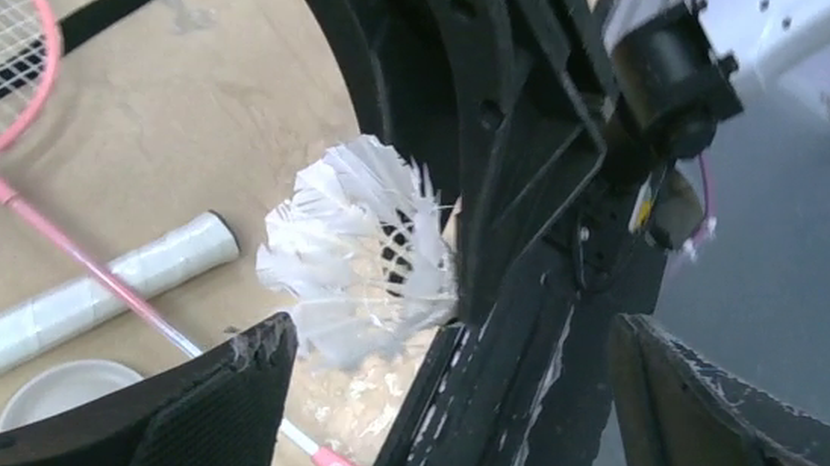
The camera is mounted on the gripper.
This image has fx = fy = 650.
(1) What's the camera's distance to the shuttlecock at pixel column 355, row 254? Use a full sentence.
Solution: Judging by eye, the shuttlecock at pixel column 355, row 254 is 8.0 in from the camera.
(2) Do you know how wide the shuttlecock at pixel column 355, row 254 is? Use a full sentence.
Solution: The shuttlecock at pixel column 355, row 254 is roughly 2.1 in across.
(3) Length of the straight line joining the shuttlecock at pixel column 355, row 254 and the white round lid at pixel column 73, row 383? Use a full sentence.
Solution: The Euclidean distance from the shuttlecock at pixel column 355, row 254 to the white round lid at pixel column 73, row 383 measures 8.2 in.
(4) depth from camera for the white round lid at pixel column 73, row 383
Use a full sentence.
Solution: The white round lid at pixel column 73, row 383 is at a depth of 12.3 in.
